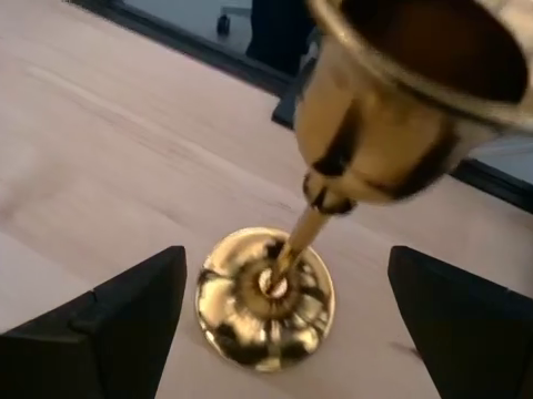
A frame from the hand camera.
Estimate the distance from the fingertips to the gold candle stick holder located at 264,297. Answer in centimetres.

About 6.4 cm from the gold candle stick holder located at 264,297.

